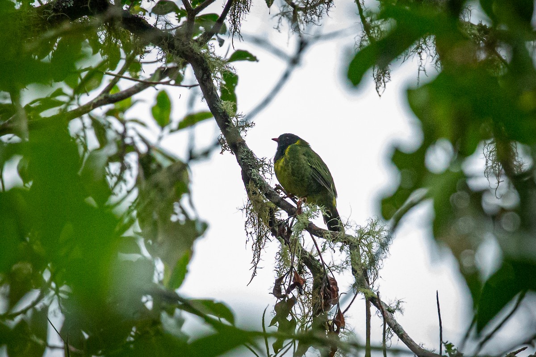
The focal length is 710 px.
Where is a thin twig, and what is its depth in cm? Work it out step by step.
Position in the image: (150, 82)
Edges: (104, 72), (198, 85)
Apparent size = sqrt((198 - 104)**2 + (85 - 72)**2) = 95 px
Actual size ~ 13.1 cm
Distance from the camera = focal length * actual size / apparent size = 710 * 13.1 / 95 = 97.9 cm
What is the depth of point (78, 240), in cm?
47.7
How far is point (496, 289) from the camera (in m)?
0.485
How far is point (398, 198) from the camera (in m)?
0.501
